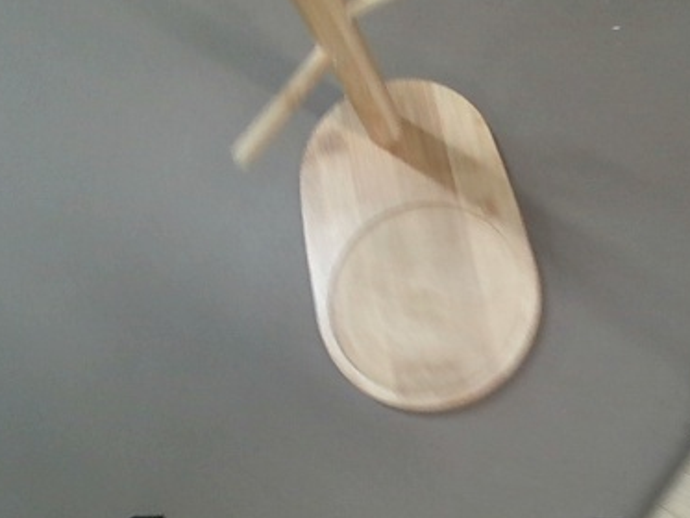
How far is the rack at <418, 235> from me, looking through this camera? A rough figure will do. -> It's roughly 0.45 meters from the lens.
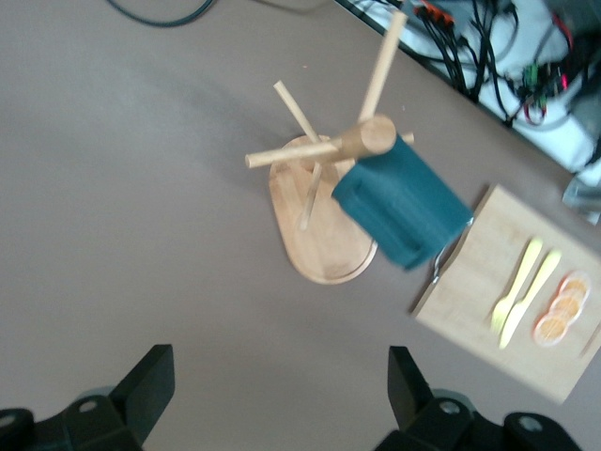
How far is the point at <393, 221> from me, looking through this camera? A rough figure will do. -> It's roughly 0.29 meters from the lens.
